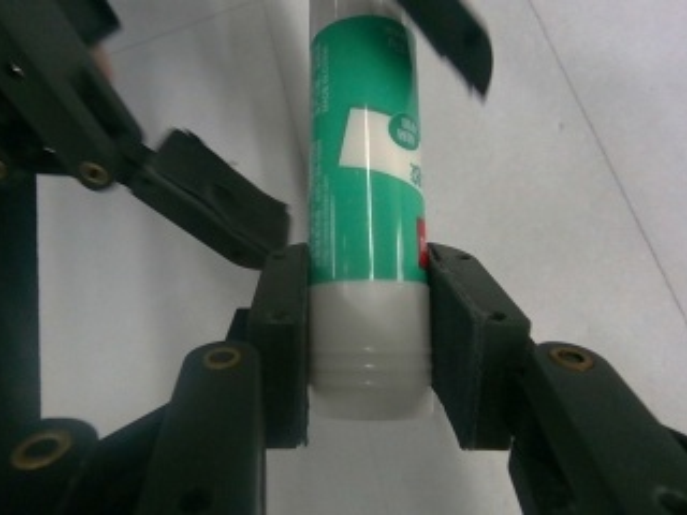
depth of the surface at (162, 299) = 6 inches
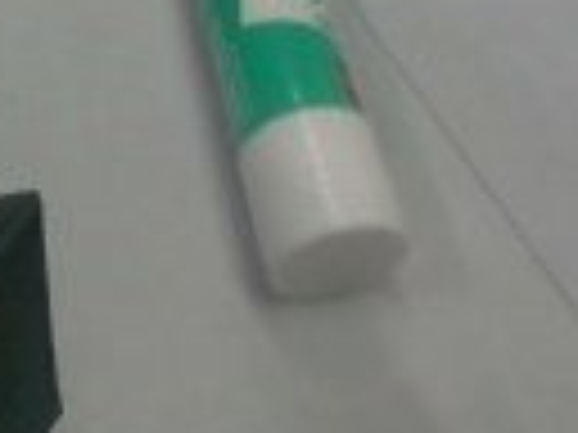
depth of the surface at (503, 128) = 8 inches
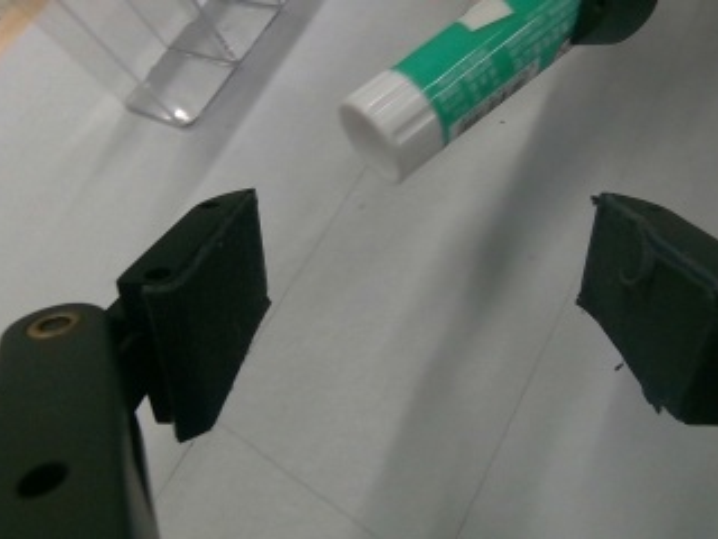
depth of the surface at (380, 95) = 5 inches
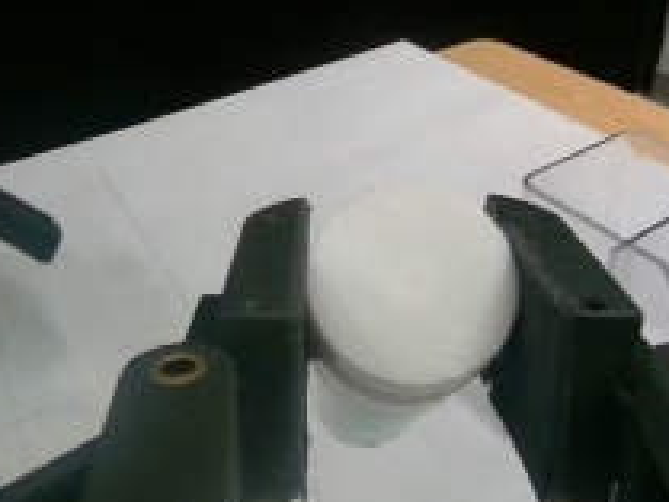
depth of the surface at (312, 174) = 18 inches
